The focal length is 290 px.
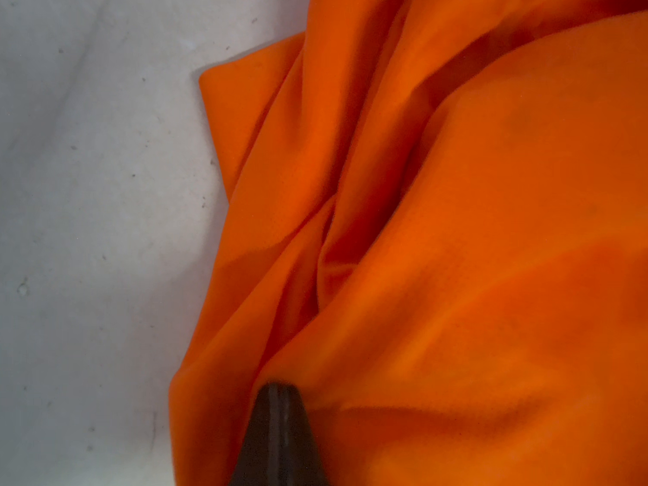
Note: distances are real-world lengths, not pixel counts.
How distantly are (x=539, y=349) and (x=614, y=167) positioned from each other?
4.6 centimetres

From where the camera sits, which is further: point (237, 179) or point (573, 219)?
point (237, 179)

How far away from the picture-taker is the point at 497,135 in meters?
0.077

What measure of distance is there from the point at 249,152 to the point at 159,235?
0.044 m

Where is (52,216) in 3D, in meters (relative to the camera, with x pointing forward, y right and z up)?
(0.091, -0.097, 0.009)

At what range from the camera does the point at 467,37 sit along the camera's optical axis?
9.0cm

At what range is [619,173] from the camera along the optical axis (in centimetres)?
8.0

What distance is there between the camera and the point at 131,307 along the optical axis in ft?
0.322

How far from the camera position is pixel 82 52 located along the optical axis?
0.093 metres

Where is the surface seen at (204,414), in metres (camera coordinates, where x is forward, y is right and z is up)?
(0.086, -0.037, -0.050)

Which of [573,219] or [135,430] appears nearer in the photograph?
[573,219]

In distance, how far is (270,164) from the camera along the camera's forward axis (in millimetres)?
94

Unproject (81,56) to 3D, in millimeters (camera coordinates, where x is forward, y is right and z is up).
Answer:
(93, -88, 63)

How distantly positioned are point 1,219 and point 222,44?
9.9 centimetres

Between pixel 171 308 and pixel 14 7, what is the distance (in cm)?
11.5

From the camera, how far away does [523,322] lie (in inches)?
3.31

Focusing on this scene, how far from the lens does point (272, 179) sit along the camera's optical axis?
0.093 meters

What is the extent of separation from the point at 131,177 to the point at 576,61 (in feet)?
0.444

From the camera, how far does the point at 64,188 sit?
92 millimetres

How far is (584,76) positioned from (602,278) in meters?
0.048
